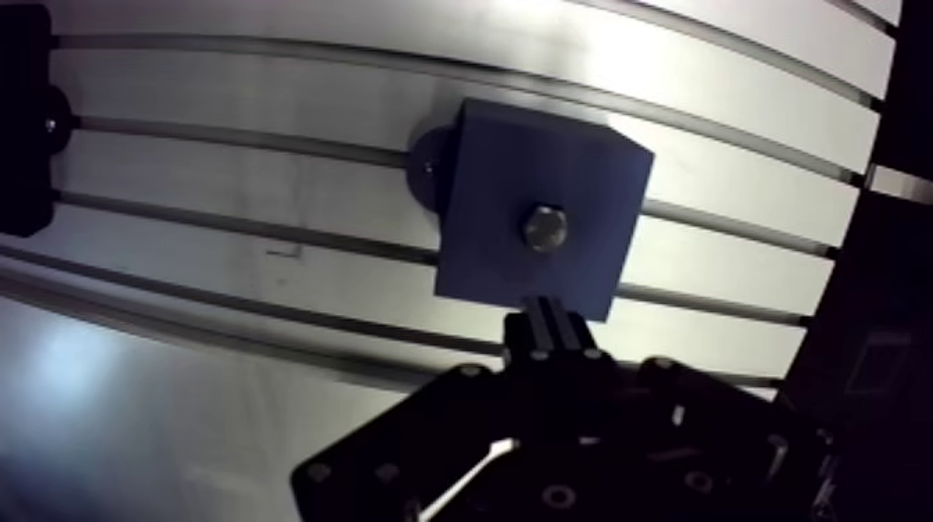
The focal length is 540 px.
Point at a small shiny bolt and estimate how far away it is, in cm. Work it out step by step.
Pixel: (546, 224)
Opposite edges: (522, 228), (567, 228)
Apparent size = 567 - 522 = 45 px
Real size ≈ 1.7 cm
Distance from the camera = focal length * real size / apparent size = 540 * 1.7 / 45 = 20.4 cm
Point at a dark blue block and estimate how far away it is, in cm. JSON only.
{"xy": [536, 158], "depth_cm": 19.3}
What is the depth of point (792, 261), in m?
0.278
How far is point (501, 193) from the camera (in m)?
0.199
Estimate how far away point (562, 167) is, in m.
0.194
